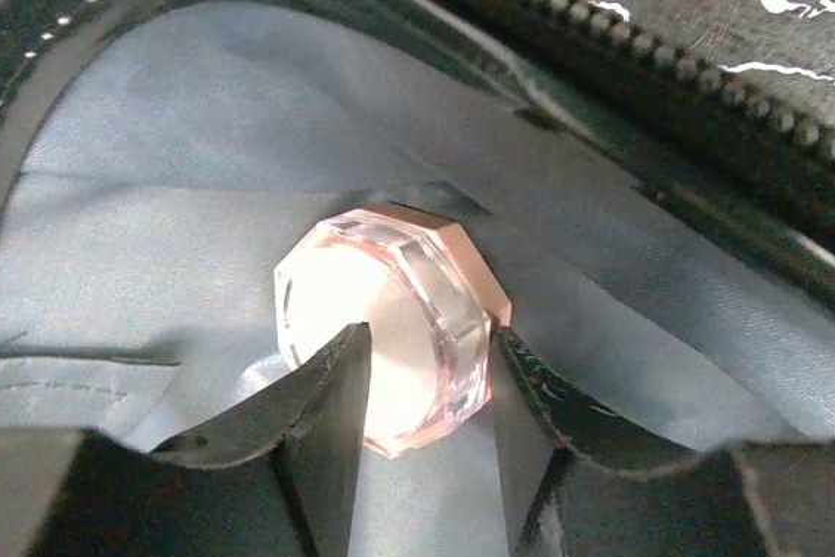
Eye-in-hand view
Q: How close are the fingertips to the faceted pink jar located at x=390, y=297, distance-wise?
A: 1.6cm.
